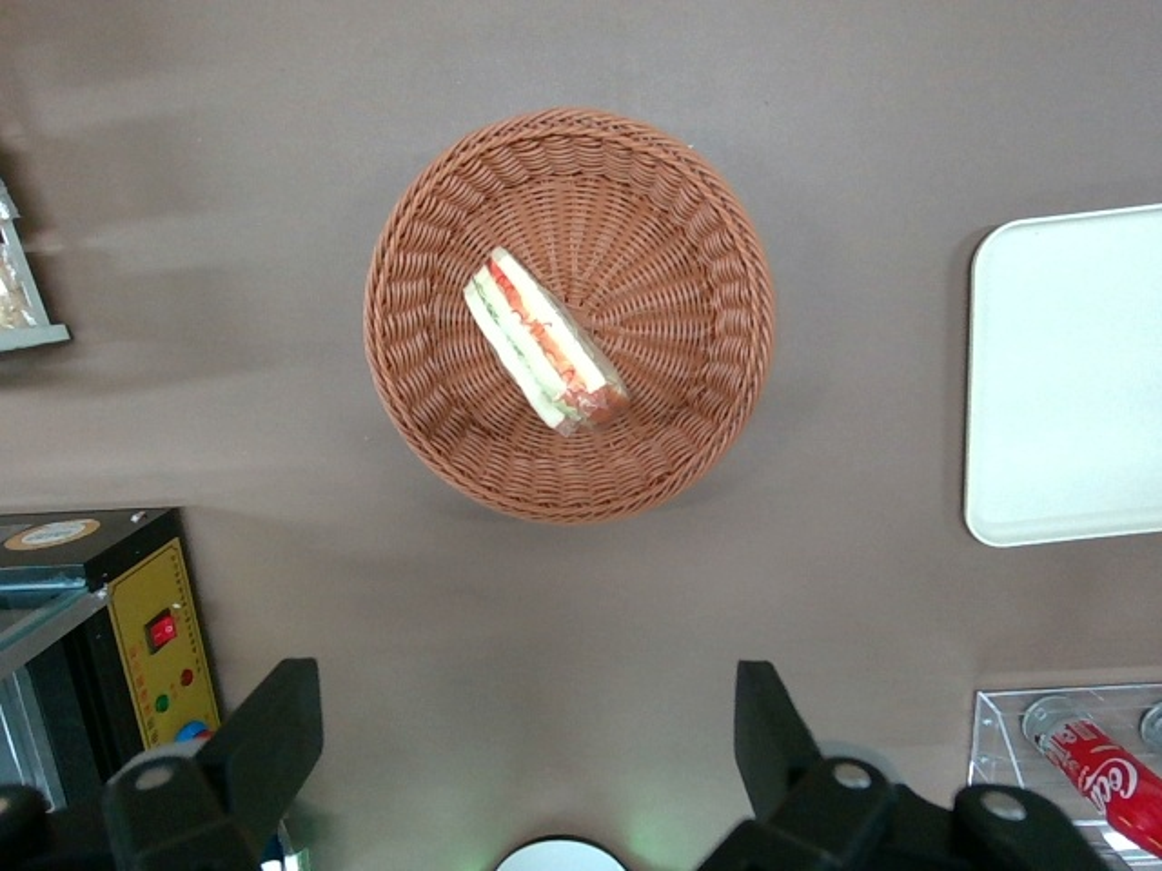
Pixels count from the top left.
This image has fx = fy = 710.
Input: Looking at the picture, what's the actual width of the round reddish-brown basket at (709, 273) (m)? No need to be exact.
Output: approx. 0.29 m
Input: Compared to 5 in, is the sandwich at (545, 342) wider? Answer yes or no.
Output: no
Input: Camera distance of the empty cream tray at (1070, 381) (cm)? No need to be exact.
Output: approx. 56 cm
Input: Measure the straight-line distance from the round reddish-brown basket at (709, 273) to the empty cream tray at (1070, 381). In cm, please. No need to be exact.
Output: approx. 31 cm
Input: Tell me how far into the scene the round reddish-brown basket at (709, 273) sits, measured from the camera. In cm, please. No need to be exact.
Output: approx. 53 cm
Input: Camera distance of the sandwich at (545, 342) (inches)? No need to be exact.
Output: approx. 18 in
